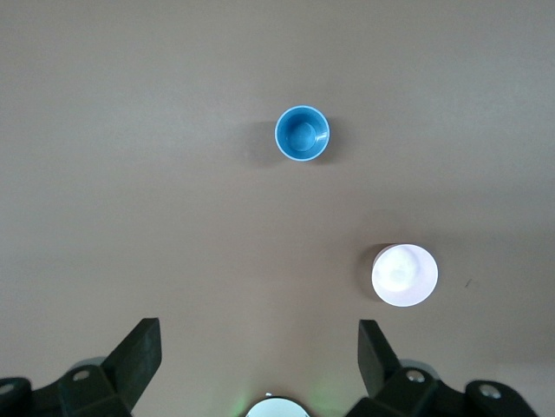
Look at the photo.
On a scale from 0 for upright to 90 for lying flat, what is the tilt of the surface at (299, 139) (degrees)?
86 deg
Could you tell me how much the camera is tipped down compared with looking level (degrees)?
81 deg
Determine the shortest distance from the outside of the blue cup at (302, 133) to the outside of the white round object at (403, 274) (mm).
216 mm
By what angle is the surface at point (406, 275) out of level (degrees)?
5 deg
